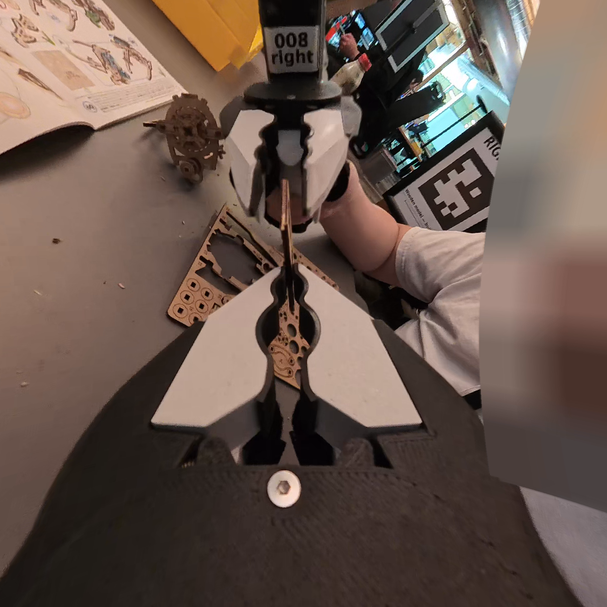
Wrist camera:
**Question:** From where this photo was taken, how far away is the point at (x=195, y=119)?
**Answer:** 21.3 cm.

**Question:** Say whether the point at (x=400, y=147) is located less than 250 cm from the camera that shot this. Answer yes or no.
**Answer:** No.

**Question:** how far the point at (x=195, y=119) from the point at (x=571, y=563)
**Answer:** 42.8 cm.

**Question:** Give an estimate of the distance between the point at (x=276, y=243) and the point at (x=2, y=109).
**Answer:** 22.0 cm.

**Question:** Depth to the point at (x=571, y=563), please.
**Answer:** 21.5 cm.

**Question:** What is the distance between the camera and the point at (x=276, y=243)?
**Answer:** 31.4 cm.

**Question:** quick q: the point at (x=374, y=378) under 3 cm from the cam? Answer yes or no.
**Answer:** No.

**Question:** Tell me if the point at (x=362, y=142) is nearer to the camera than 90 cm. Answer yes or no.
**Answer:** No.

